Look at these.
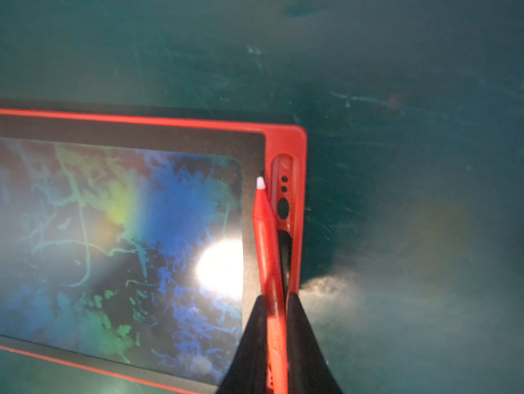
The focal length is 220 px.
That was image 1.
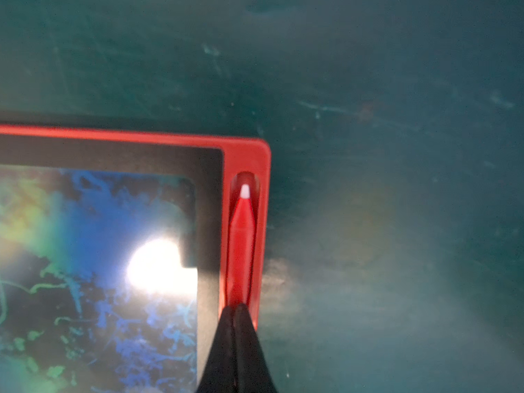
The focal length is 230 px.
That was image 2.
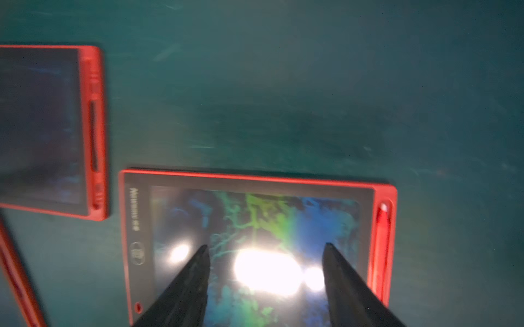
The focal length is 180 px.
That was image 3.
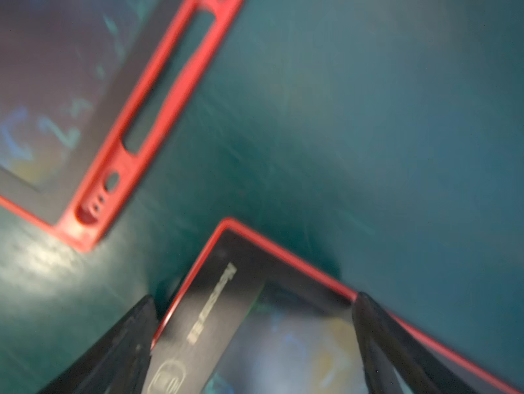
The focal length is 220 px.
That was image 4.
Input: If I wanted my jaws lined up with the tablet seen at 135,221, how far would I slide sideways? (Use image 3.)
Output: Around 11.7 centimetres left.
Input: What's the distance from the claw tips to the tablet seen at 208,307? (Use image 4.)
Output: Looks like 1.9 centimetres.
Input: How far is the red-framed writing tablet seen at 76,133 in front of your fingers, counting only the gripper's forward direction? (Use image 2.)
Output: 1.1 centimetres from the fingertips.
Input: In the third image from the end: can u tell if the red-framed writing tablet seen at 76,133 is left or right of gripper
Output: Pretty sure it's left.
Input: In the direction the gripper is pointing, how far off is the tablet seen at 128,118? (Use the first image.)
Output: Something like 2.9 centimetres.
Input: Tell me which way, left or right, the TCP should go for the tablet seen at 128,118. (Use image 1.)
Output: From what I can see, left.
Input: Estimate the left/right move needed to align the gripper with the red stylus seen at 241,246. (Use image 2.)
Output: Something like 0.3 centimetres right.
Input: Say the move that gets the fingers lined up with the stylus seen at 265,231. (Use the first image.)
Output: About 0.3 centimetres left and 3.7 centimetres up.
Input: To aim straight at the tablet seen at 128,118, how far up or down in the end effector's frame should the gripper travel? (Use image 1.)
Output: Shift 7.0 centimetres up to line up.
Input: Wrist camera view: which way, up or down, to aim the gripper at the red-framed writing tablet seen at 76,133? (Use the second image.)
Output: Up from the camera's view.
